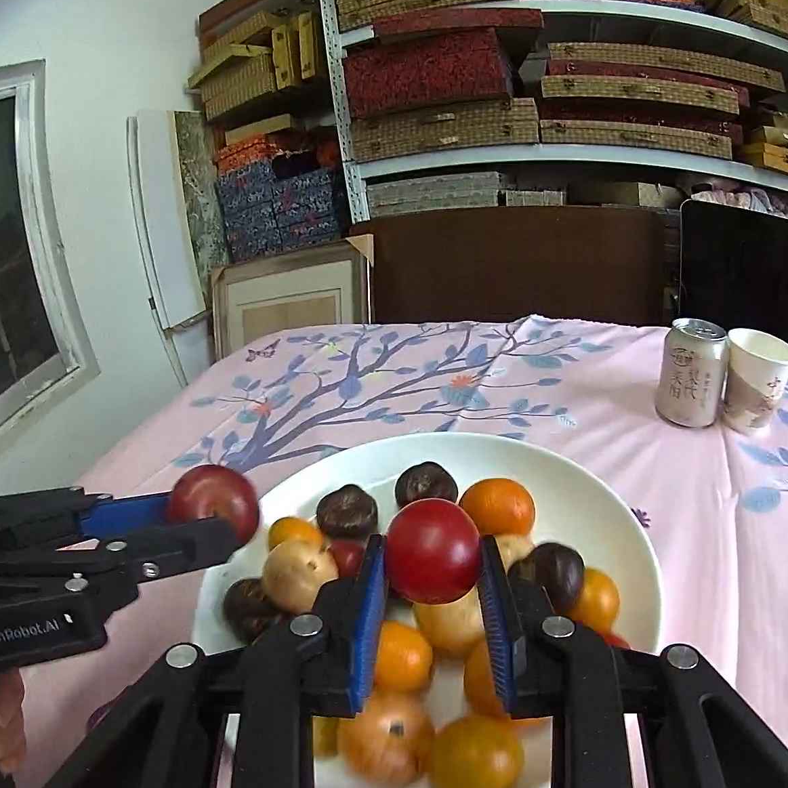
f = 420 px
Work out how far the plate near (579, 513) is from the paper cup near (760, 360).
Around 8.6 inches, point to point.
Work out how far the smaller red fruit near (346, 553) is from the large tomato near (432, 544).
Around 5.0 inches, point to point.
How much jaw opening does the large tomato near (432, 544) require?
About 1.1 inches across.
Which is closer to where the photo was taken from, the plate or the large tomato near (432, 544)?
The large tomato is nearer the lens.
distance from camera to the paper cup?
I'd estimate 10.5 inches.
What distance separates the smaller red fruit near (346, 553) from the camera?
It's about 8.9 inches away.
